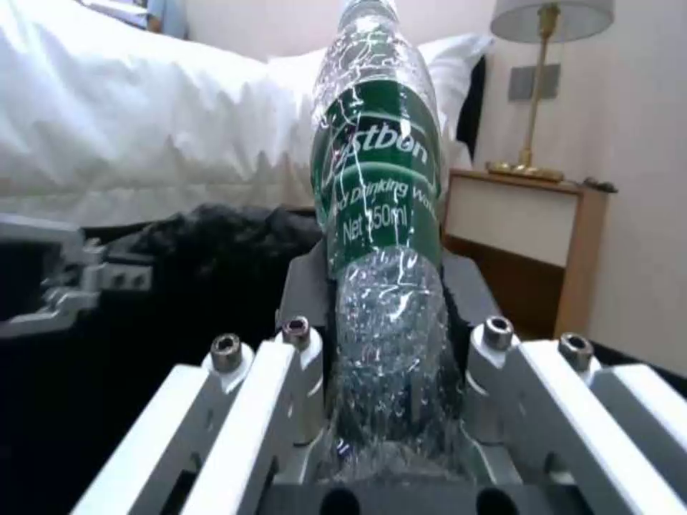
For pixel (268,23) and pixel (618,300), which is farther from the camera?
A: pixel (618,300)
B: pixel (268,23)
B
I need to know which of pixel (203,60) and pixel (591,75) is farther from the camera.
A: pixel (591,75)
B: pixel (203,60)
A
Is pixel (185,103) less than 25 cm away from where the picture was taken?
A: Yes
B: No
B
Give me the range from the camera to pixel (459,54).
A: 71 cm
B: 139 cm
B
